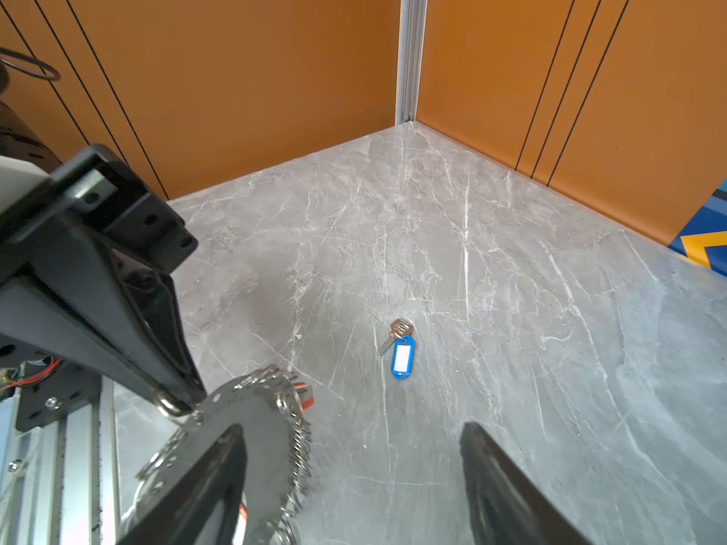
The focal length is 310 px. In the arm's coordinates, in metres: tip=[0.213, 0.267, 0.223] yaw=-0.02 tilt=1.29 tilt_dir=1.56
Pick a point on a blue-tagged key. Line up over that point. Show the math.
Blue-tagged key: at (404, 347)
Going straight down, the gripper lands at: (359, 542)
Offset right in the image ~ 0.055 m
Offset up in the image ~ 0.157 m
Image right, in the arm's axes = (cos(yaw), sin(yaw)) = (cos(-0.02), sin(-0.02)) = (1.000, -0.020)
Image up, in the arm's axes = (-sin(yaw), cos(yaw)) = (0.020, 1.000)
Move = offset right * image right + offset up * image up = 0.055 * (1.000, -0.020) + 0.157 * (0.020, 1.000) = (0.058, 0.156) m
Target = tip + move = (0.213, 0.267) + (0.058, 0.156) = (0.271, 0.423) m
Length of the move = sqrt(0.058**2 + 0.156**2) = 0.166 m
Lined up before moving (within 0.02 m)? 0.166 >= 0.02, so no
